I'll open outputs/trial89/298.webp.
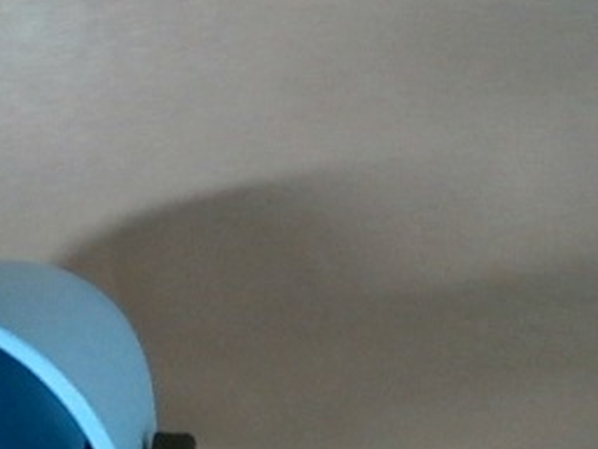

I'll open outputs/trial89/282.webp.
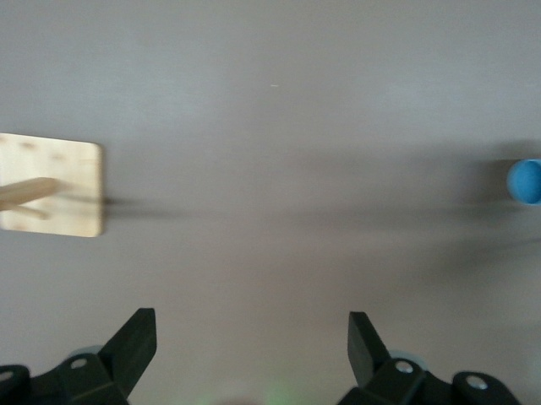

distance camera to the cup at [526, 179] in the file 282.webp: 55.4 cm
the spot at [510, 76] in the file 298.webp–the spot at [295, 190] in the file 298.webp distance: 6.2 cm
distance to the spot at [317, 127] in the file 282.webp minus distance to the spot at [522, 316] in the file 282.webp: -11.1 cm
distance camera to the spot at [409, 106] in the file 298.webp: 23.7 cm
